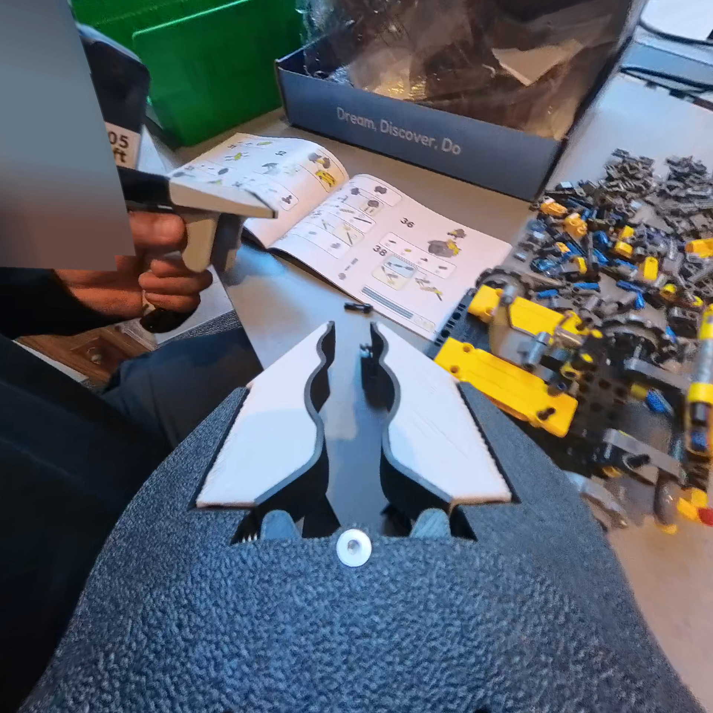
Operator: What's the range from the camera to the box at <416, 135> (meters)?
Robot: 0.303
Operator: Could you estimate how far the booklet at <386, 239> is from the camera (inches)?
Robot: 10.6
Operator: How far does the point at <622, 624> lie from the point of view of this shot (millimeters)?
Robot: 46
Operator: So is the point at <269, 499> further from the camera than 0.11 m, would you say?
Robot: no
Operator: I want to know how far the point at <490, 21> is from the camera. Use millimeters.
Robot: 306
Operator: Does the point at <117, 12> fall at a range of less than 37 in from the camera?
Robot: yes
